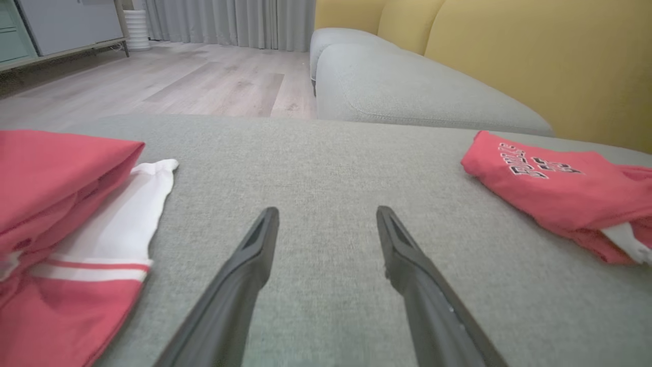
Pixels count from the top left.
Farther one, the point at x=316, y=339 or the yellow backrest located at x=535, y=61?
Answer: The yellow backrest located at x=535, y=61
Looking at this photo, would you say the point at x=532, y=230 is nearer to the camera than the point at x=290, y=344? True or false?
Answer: False
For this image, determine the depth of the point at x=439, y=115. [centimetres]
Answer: About 55.1 centimeters
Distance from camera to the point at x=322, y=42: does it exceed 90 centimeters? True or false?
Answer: True
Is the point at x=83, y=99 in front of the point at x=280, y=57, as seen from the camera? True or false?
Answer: True
